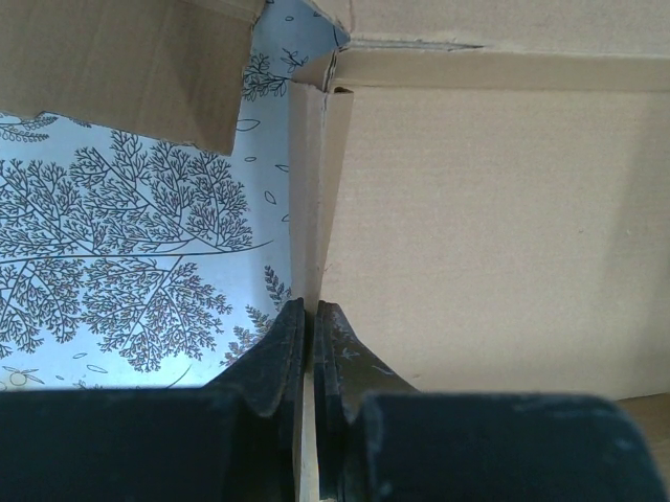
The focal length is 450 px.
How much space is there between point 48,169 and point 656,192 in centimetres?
27.9

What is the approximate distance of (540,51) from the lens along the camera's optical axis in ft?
0.429

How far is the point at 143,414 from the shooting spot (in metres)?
0.032

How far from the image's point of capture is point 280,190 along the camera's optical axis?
19.4 centimetres

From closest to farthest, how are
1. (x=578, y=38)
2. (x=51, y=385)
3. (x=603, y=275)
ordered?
1. (x=578, y=38)
2. (x=51, y=385)
3. (x=603, y=275)

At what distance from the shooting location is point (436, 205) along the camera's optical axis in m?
0.200

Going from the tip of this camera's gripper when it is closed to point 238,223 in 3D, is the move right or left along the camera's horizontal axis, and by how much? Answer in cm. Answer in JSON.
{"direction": "left", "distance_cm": 3.6}

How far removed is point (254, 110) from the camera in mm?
183

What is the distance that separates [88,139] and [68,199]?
0.025 metres

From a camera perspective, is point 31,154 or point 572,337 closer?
point 31,154

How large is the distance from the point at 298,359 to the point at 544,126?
0.166m

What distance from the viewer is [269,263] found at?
20.3 centimetres

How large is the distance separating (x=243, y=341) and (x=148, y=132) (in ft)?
0.353

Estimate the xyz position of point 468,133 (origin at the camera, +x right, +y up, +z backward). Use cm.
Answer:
(5.6, 5.0, -19.3)

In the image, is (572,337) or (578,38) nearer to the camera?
(578,38)

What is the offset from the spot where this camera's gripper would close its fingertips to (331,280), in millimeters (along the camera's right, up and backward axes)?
(5, 7, -50)

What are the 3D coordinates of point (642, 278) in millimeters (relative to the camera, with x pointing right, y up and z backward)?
(165, -15, -243)

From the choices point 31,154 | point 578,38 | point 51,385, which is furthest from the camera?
point 51,385

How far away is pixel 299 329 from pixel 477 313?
0.138 meters

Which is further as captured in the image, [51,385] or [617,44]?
[51,385]

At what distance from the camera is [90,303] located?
0.191 meters

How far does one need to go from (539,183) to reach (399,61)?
100 mm

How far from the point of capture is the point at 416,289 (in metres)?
0.211

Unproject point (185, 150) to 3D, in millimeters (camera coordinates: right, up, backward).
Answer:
(-61, 41, -181)

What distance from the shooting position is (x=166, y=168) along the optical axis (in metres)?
0.182

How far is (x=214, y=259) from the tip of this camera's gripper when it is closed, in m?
0.069

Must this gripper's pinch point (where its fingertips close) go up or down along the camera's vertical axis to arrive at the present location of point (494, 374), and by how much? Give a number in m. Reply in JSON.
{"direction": "down", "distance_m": 0.046}
